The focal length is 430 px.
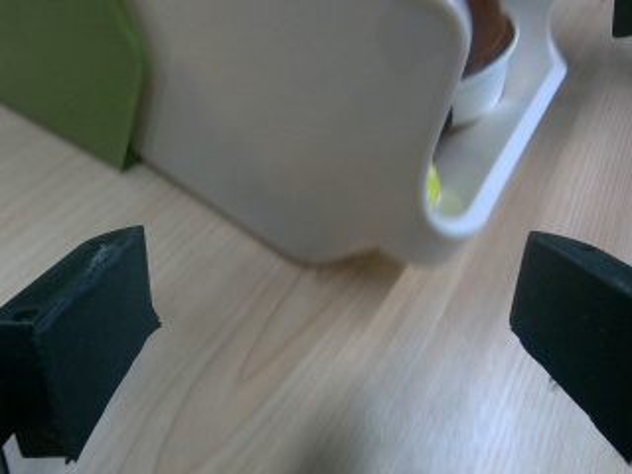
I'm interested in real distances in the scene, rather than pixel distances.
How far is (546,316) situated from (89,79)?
162 mm

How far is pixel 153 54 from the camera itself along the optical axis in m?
0.134

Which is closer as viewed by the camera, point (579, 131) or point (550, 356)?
point (550, 356)

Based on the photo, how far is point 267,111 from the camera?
123mm

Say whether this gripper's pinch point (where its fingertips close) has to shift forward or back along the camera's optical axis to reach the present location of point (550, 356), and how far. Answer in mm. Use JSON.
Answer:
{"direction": "back", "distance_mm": 34}

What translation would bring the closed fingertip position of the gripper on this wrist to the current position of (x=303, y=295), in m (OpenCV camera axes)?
(-0.008, 0.015, 0.052)

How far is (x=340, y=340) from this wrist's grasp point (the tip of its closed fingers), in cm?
5.3

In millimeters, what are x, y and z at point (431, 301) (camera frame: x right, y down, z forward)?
(45, 25, 173)

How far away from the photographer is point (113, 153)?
0.181 m

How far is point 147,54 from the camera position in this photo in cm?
13.5

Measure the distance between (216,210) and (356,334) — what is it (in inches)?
3.16

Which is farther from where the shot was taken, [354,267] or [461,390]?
[354,267]

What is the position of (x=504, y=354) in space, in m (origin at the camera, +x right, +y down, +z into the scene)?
(0.070, 0.044, 0.163)

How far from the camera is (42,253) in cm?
16.1

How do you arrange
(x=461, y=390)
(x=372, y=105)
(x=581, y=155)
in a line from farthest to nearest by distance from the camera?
(x=581, y=155) → (x=461, y=390) → (x=372, y=105)

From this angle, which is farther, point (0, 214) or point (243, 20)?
point (0, 214)

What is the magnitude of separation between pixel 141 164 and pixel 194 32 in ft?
0.313

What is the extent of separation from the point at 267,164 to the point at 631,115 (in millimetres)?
256

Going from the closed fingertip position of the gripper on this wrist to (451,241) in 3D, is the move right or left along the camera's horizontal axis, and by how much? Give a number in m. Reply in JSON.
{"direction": "right", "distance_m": 0.034}

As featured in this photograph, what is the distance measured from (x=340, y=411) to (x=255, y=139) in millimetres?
93

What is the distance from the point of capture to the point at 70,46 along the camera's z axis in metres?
0.146

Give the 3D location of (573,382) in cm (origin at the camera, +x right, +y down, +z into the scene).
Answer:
(4.4, 2.5, 7.5)

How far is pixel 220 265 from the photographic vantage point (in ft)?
0.556

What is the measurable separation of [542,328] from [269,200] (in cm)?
9.7

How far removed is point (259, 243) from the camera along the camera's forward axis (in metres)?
0.178

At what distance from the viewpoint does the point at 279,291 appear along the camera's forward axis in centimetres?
16.6

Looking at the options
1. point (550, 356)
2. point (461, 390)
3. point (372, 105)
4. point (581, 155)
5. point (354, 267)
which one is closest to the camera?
point (550, 356)
